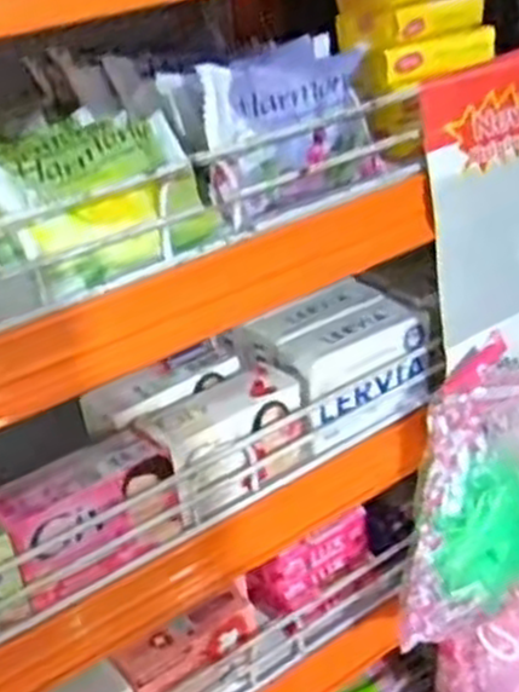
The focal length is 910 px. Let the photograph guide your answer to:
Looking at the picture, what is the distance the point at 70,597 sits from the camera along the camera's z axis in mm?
443

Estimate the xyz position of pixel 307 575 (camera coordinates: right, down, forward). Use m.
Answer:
(0.033, 0.156, 0.603)

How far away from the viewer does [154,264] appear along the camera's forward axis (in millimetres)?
424

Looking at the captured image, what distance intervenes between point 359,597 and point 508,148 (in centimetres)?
30.6

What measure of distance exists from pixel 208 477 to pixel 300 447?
70 millimetres

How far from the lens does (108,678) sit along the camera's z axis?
513mm

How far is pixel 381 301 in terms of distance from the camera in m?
0.566

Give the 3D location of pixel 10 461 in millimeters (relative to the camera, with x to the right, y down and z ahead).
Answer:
(-137, 64, 493)

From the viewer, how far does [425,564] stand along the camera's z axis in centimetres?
54.4

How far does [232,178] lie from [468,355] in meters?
0.191

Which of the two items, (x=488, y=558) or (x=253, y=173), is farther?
(x=488, y=558)

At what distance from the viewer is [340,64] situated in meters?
0.477

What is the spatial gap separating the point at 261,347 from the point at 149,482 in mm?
129

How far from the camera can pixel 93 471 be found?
0.446 m

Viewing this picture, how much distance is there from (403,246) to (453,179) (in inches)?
1.72

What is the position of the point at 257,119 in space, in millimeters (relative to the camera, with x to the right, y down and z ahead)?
(-1, -107, 453)

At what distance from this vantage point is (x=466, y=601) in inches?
21.89

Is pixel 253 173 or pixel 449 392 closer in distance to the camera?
pixel 253 173

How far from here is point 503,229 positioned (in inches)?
21.07

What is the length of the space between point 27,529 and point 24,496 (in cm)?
1.8
